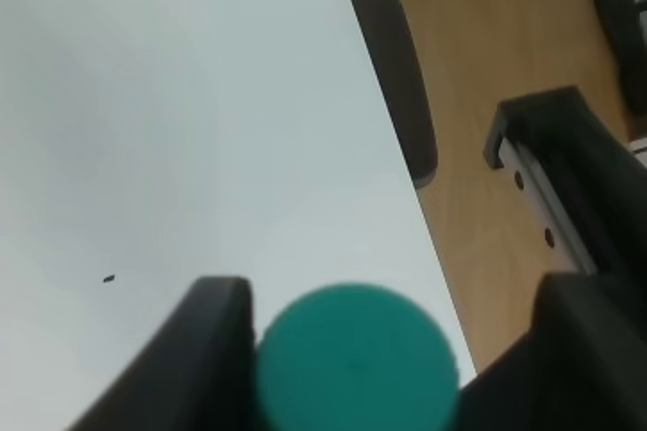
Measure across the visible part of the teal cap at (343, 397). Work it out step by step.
Physical size ≈ 1.9 cm
Edges: (256, 397), (458, 397)
Size in the image = 458 − 256 = 202 px
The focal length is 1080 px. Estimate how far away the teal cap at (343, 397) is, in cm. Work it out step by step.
Distance from the camera = focal length × physical size ÷ size in the image = 1080 × 1.9 ÷ 202 = 10.2 cm
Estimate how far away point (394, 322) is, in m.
0.11
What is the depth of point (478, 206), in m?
2.46
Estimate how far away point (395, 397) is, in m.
0.10
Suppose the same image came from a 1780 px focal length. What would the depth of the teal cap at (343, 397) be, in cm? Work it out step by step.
Distance from the camera = focal length × physical size ÷ size in the image = 1780 × 1.9 ÷ 202 = 16.7 cm
